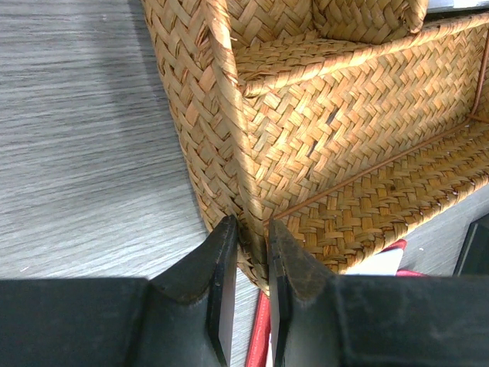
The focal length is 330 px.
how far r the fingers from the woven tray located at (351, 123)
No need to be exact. about 10 centimetres
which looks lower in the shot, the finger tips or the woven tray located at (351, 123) the finger tips
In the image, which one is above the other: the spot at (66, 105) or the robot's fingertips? the spot at (66, 105)
